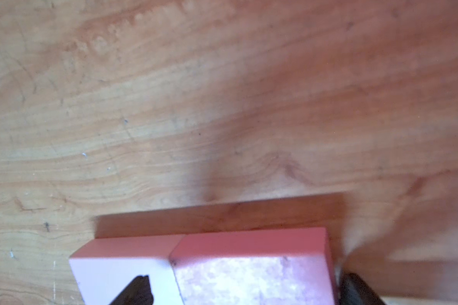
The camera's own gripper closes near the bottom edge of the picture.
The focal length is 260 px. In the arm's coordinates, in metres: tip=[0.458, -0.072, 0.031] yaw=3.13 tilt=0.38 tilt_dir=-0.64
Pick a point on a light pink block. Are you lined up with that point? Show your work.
Light pink block: pixel (255, 276)
Going straight down, the gripper lands at: (249, 290)
Offset right in the image ~ 0.003 m
Offset up in the image ~ 0.006 m
Image right, in the arm's axes = (cos(yaw), sin(yaw)) = (cos(3.13), sin(3.13)) = (-1.000, 0.012)
Image up, in the arm's axes = (-sin(yaw), cos(yaw)) = (-0.012, -1.000)
Move = offset right * image right + offset up * image up = 0.003 * (-1.000, 0.012) + 0.006 * (-0.012, -1.000) = (-0.003, -0.006) m
New position = tip + move = (0.458, -0.072) + (-0.003, -0.006) = (0.455, -0.078) m
Distance to move = sqrt((-0.003)**2 + (-0.006)**2) = 0.007 m
Lined up (within 0.02 m)? 0.007 < 0.02, so yes
